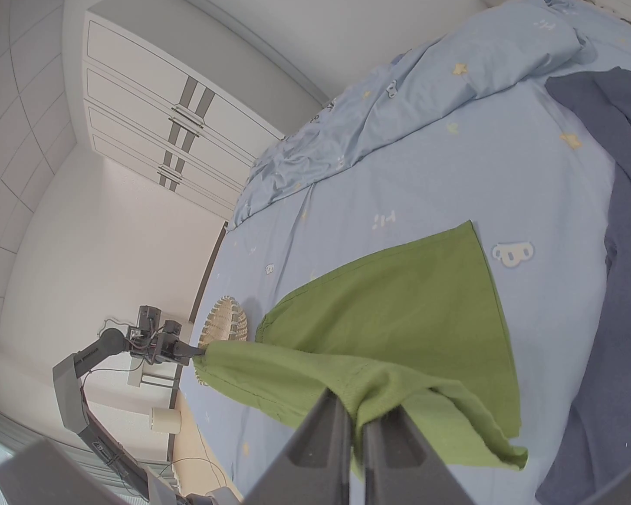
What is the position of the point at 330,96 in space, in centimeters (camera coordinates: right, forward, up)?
(7.6, 144.6, 112.5)

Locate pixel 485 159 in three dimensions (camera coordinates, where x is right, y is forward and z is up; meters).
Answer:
(0.259, 0.277, 0.152)

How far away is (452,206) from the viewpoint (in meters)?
0.30

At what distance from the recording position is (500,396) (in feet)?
0.48

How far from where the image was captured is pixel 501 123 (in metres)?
0.27

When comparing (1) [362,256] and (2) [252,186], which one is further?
(2) [252,186]

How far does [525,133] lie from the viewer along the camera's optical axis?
0.760 ft

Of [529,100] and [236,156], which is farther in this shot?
[236,156]

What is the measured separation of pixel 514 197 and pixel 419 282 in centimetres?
17.6

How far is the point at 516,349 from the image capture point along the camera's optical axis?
16.2 cm

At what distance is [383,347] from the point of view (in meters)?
0.28

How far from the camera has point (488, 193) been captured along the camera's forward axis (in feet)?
0.84

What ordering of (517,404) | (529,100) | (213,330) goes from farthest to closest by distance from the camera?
1. (213,330)
2. (529,100)
3. (517,404)

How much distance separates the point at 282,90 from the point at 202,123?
548 millimetres

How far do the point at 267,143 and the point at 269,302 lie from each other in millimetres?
1129

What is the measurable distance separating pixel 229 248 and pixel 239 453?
95.9 centimetres

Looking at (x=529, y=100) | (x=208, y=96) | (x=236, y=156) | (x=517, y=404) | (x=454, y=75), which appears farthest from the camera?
(x=236, y=156)

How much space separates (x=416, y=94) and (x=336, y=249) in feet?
1.30

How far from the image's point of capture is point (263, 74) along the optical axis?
1.21m

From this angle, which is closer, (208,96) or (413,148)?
(413,148)

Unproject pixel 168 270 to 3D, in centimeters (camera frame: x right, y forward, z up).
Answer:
(-205.9, 289.0, -22.8)

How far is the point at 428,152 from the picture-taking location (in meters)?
0.38

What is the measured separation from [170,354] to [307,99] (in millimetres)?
1632
